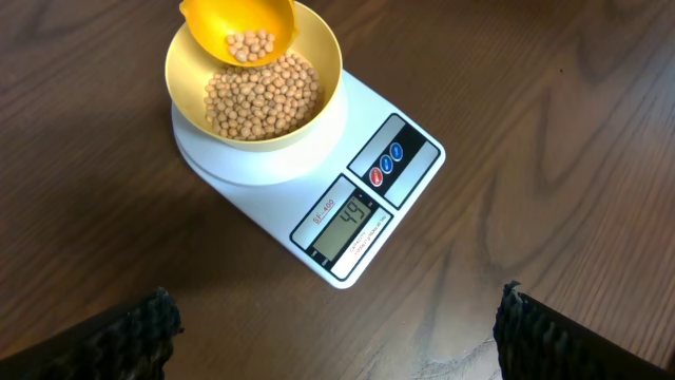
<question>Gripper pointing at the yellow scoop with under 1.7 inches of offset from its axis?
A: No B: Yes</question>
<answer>A</answer>
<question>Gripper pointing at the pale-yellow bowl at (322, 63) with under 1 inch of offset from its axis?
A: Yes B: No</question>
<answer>B</answer>
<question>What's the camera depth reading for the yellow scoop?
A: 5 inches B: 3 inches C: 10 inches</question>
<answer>C</answer>
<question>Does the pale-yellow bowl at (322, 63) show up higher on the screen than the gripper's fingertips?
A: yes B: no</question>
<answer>A</answer>
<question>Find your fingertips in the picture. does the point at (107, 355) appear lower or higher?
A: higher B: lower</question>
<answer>B</answer>
